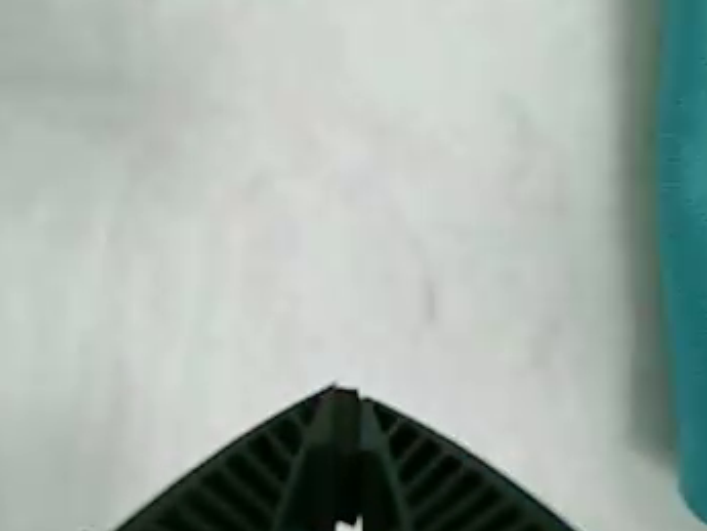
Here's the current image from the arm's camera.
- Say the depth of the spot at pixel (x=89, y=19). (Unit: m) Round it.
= 0.18
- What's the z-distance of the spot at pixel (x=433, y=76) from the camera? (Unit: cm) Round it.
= 17
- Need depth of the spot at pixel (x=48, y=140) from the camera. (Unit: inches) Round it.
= 7
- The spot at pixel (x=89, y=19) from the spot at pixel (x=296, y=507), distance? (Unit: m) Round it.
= 0.11
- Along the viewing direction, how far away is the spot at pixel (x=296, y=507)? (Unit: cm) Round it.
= 11
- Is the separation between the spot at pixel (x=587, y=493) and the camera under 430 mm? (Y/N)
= Y.
